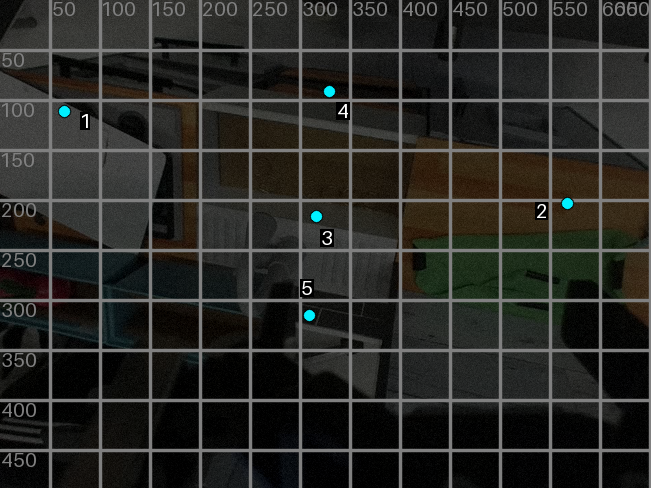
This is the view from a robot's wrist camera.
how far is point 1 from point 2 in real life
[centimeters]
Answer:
76.1 cm
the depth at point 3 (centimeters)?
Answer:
82.6 cm
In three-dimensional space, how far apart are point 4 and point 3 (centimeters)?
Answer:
42.0 cm
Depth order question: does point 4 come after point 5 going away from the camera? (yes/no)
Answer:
Yes
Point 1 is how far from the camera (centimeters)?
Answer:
78.8 cm
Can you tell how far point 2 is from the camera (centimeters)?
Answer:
67.5 cm
